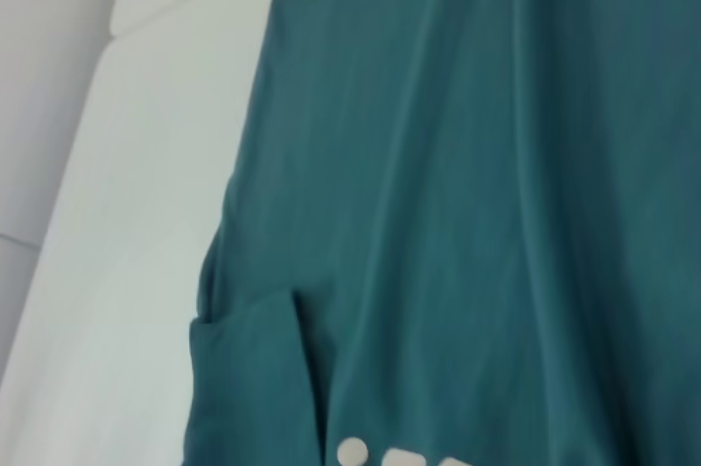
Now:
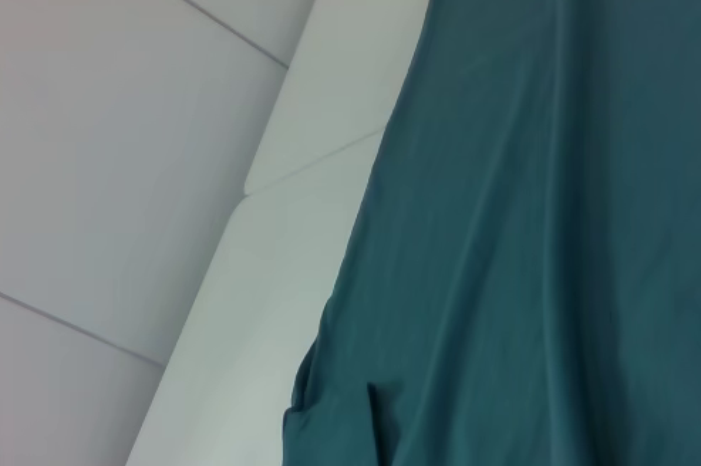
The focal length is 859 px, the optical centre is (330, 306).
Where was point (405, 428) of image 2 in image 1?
[343, 346]
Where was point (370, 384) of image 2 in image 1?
[294, 290]
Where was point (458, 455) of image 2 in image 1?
[414, 385]
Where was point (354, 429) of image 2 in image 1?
[278, 346]
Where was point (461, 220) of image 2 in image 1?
[392, 78]
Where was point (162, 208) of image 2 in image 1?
[13, 59]
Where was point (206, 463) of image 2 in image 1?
[101, 372]
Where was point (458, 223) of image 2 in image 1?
[389, 82]
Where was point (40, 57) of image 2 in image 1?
out of view
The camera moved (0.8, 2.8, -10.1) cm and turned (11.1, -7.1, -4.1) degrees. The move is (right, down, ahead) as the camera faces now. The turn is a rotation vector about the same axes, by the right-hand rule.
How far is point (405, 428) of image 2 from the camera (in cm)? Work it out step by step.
In image 1: (343, 346)
Lens distortion: small
Corrected for the turn = (343, 346) rotated by (-11.1, 7.1, 4.1) degrees = (443, 523)
Shift in y = 523 − 428 = 95 px
Pixels from centre = 523 − 306 = 217 px
Depth = (focal length × move down − pixels from centre × move ahead) / shift = (859 × 2.8 − 217 × (-10.1)) / 95 = (2405.2 − (-2191.7)) / 95 = 4596.9 / 95 = 48.4 cm
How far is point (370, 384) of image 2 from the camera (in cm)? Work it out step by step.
In image 1: (294, 290)
Lens distortion: small
Corrected for the turn = (294, 290) rotated by (-11.1, 7.1, 4.1) degrees = (396, 459)
Shift in y = 459 − 384 = 75 px
Pixels from centre = 459 − 306 = 153 px
Depth = (focal length × move down − pixels from centre × move ahead) / shift = (859 × 2.8 − 153 × (-10.1)) / 75 = (2405.2 − (-1545.3)) / 75 = 3950.5 / 75 = 52.7 cm
